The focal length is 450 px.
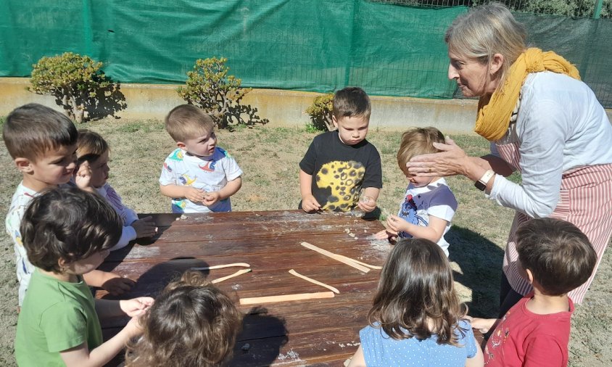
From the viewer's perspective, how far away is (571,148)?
2182 millimetres

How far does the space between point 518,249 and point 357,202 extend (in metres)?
1.54

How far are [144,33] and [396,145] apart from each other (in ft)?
16.5

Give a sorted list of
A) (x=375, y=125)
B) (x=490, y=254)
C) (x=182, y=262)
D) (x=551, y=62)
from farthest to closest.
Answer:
(x=375, y=125)
(x=490, y=254)
(x=182, y=262)
(x=551, y=62)

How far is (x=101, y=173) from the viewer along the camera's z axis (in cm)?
272

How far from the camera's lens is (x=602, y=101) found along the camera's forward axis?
32.9ft

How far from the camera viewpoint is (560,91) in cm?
208

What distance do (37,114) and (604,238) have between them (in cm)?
296

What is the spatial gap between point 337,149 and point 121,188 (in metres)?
3.53

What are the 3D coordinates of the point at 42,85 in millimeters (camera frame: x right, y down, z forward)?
(-4577, -1694, 7738)

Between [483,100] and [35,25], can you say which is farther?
[35,25]

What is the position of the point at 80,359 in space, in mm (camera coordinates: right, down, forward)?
(-841, 654, 1658)

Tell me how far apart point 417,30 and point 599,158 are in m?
7.27

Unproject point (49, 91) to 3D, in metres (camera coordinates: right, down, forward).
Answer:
(-4.52, -1.62, 7.86)

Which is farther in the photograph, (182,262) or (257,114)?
(257,114)

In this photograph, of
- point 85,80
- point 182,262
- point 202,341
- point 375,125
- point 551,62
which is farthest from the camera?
point 375,125

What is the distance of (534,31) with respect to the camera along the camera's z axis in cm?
918

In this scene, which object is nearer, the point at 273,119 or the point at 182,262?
the point at 182,262

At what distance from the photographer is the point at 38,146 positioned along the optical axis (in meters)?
2.12

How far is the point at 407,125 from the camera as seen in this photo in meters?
9.25

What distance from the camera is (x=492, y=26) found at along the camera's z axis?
213 centimetres

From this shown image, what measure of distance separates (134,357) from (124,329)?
0.25m

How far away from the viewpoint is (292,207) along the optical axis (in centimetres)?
580
